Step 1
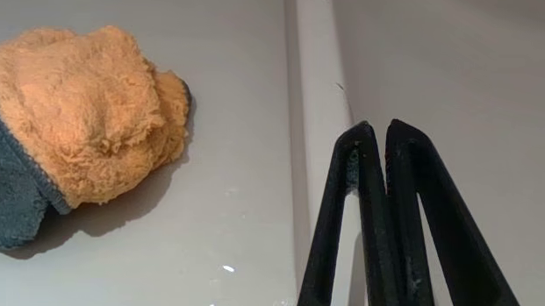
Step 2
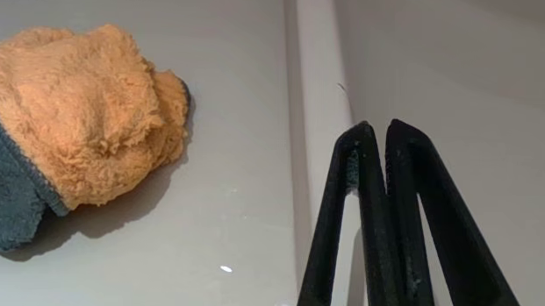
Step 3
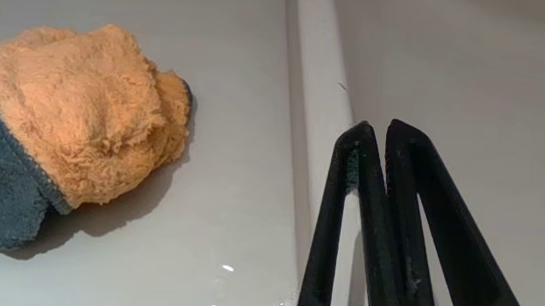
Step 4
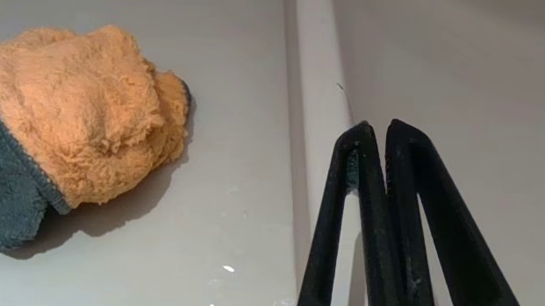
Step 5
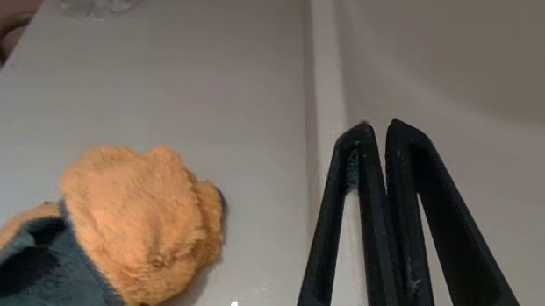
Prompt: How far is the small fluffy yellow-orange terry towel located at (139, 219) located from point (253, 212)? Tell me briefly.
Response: 8.3 centimeters or so.

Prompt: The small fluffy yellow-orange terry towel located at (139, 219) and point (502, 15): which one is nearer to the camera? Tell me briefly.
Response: The nearer one is the small fluffy yellow-orange terry towel located at (139, 219).

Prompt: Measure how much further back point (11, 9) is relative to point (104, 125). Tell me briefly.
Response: 18.2 centimeters, approximately.

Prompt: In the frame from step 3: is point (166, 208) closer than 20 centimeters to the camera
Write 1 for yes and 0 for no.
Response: 0

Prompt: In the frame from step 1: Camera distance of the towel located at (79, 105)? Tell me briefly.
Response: Somewhere near 21.0 centimeters.

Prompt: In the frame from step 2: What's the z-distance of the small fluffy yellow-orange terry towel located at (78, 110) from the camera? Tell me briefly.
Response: I'd say 20.6 centimeters.

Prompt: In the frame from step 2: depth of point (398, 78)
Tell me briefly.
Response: 33.0 centimeters.

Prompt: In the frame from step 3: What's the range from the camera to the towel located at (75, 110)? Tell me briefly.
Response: Depth: 20.7 centimeters.

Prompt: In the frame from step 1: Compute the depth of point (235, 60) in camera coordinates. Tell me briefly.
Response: Its depth is about 30.7 centimeters.

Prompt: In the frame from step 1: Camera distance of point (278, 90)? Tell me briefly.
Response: 29.0 centimeters, roughly.

